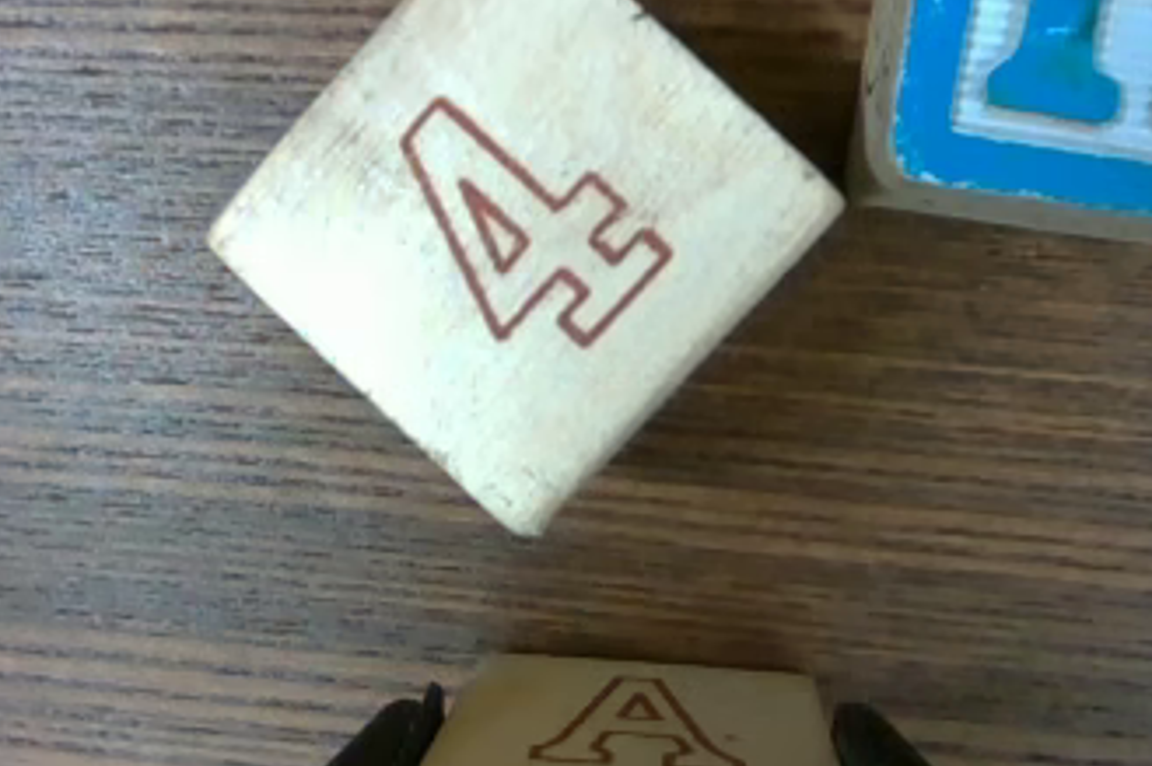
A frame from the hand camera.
From the image, the width of the cube at (516, 222) is estimated at 3 cm.
Judging by eye, the cube at (516, 222) is 7 cm from the camera.
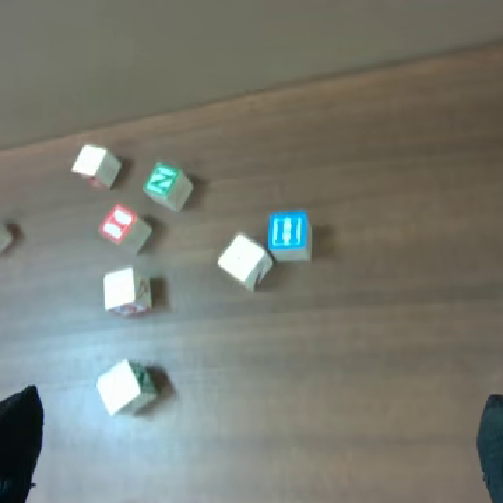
From the image, the width of the green-faced cube at (168, 186) is estimated at 4 cm.
Judging by eye, the green-faced cube at (168, 186) is 42 cm from the camera.
